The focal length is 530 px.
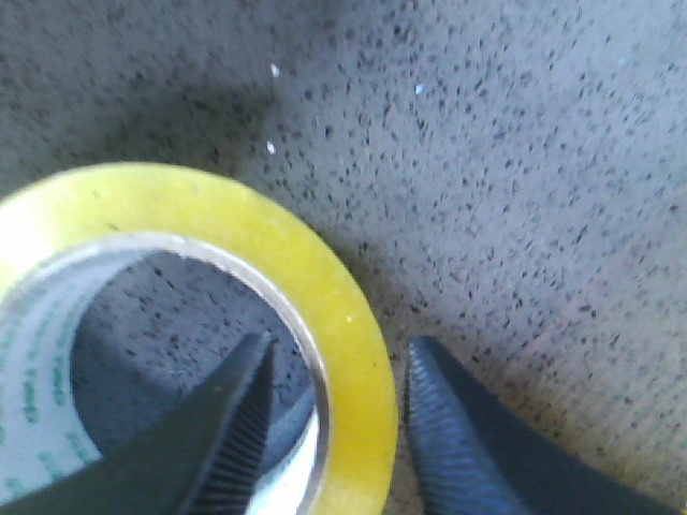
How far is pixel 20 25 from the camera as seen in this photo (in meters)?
0.162

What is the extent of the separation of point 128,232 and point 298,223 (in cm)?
3.7

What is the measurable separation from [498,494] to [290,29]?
0.149 meters

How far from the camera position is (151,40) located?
0.543 feet

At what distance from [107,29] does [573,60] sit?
0.149m

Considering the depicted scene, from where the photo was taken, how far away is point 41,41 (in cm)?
16.3

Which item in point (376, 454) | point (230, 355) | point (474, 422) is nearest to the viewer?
point (474, 422)

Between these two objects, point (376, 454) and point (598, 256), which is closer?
point (376, 454)

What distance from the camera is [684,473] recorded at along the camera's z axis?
172mm

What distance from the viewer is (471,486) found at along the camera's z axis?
0.233 ft

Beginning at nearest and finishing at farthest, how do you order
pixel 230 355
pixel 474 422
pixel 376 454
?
pixel 474 422
pixel 230 355
pixel 376 454

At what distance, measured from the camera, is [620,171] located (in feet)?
0.576

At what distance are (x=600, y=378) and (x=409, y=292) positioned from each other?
0.218 feet

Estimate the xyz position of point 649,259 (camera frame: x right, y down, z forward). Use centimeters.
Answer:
(10.1, 0.5, 17.4)

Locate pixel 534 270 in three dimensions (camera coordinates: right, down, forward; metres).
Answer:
(0.063, 0.008, 0.173)

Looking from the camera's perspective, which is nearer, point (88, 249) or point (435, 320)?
point (88, 249)

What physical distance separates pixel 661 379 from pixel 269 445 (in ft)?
0.419

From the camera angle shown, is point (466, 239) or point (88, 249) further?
point (466, 239)

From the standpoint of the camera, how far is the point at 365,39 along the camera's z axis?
17.0 cm

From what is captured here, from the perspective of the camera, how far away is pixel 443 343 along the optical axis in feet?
0.565

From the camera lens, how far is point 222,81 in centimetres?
16.8

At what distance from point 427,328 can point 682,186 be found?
9.7cm

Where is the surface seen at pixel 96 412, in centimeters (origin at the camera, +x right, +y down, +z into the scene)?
(-7.7, 5.3, 16.9)
